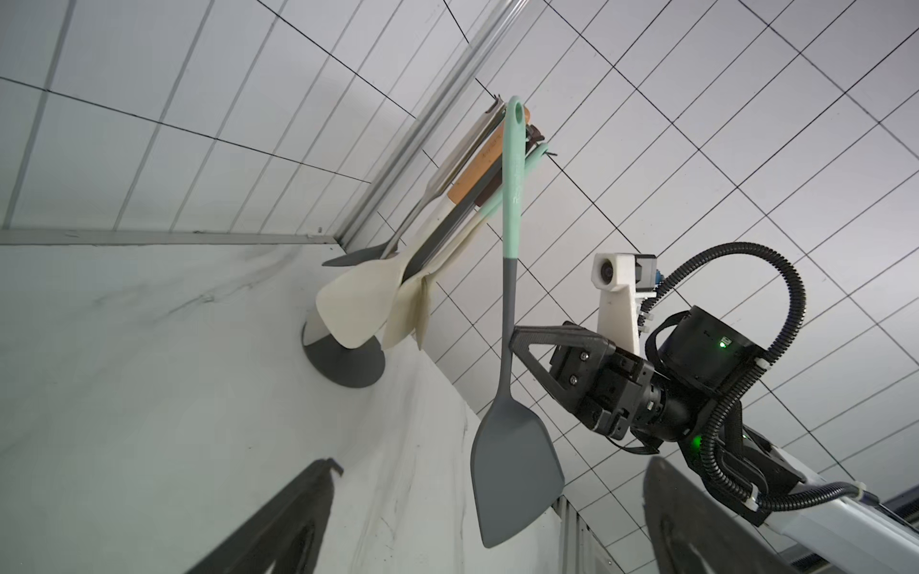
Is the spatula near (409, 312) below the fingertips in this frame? No.
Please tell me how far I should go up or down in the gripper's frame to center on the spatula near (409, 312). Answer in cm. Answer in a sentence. For the arm to point straight at the spatula near (409, 312), its up/down shift in the gripper's own frame is 14.7 centimeters down.
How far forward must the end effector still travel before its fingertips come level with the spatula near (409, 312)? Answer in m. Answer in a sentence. Ignoring sideways offset, the spatula near (409, 312) is ahead of the fingertips along the gripper's pointing direction by 0.333 meters.
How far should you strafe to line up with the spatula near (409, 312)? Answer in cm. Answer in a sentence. The arm's lateral step to align the jaws with the spatula near (409, 312) is 9.3 centimeters to the left.
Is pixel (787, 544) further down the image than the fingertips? Yes.
